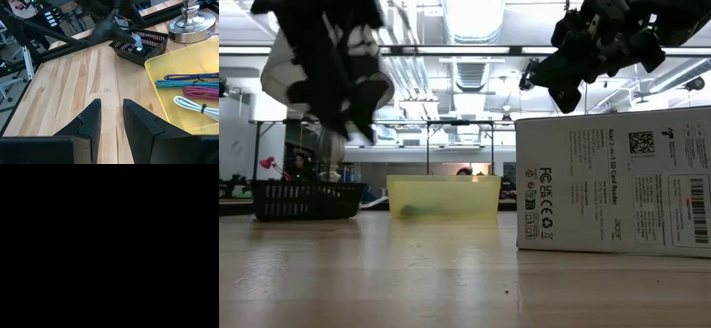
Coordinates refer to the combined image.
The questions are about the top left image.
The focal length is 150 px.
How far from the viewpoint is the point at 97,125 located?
0.243 ft

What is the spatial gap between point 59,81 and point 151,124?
52.3 centimetres

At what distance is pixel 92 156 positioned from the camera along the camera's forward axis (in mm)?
63

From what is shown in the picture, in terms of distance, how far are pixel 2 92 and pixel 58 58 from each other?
8.463 ft

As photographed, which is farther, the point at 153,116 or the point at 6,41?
the point at 6,41

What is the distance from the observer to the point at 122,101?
38.3 cm

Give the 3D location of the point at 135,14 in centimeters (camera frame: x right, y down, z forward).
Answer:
(6.3, -16.4, 36.4)

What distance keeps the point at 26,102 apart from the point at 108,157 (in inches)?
15.34

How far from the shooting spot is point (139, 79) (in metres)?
0.42

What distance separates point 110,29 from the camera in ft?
1.04

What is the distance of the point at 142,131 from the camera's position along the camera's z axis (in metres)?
0.07

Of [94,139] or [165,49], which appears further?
[165,49]

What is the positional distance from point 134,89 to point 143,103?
0.171ft

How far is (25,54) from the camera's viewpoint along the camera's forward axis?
0.65 metres

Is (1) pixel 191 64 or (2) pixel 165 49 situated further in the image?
(2) pixel 165 49

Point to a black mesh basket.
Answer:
[140, 43]

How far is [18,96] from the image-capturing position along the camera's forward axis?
250.8cm

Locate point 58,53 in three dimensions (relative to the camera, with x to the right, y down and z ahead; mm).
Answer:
(-242, -135, 688)
